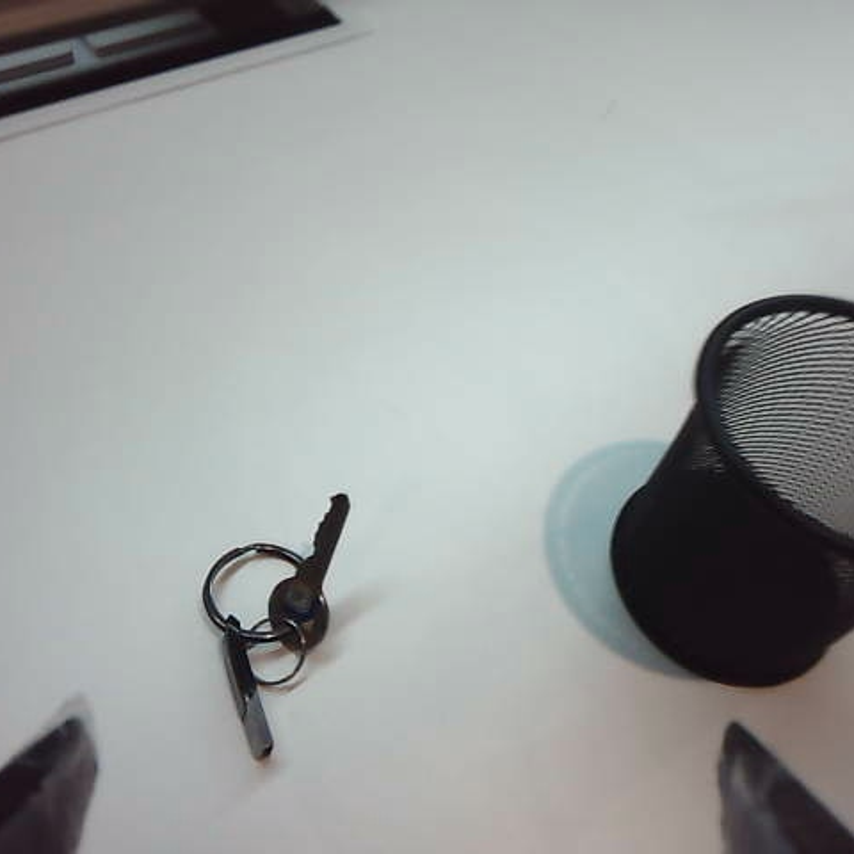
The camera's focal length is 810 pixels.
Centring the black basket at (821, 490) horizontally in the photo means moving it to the left.
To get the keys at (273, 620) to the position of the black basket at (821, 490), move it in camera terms 18cm right, 4cm up and 2cm forward.
